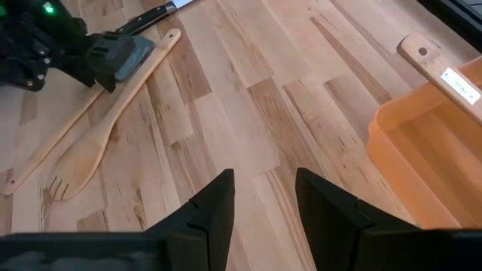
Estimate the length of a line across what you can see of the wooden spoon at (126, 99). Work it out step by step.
Actual size ≈ 30.2 cm
Endpoints: (53, 197), (178, 30)
Apparent size = √((178 - 53)² + (197 - 30)²) = 209 px
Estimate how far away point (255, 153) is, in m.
0.296
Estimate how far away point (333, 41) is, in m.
0.344
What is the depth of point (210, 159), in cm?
30.4
